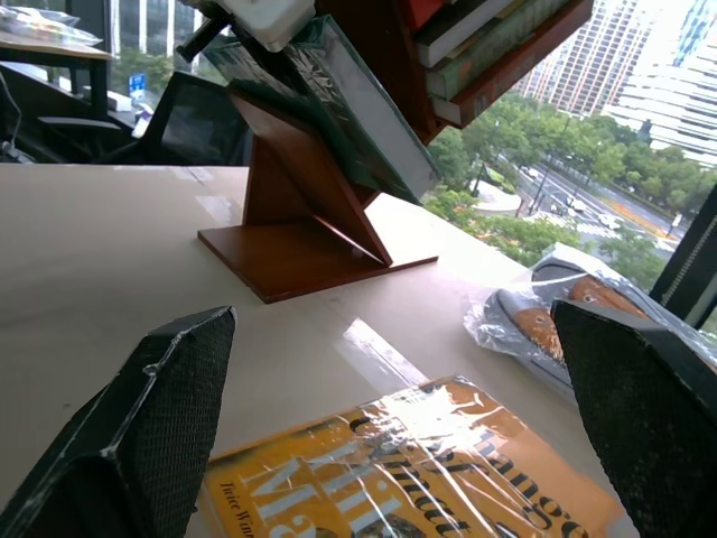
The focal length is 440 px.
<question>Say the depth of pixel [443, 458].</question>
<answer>Close to 27.7 centimetres.</answer>
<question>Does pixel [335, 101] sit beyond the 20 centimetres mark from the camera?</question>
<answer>yes</answer>
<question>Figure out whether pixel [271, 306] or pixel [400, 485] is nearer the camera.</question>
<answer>Pixel [400, 485], I think.</answer>
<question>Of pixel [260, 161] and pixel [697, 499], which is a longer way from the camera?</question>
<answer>pixel [260, 161]</answer>
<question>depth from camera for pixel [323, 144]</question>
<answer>Maybe 40.5 centimetres.</answer>
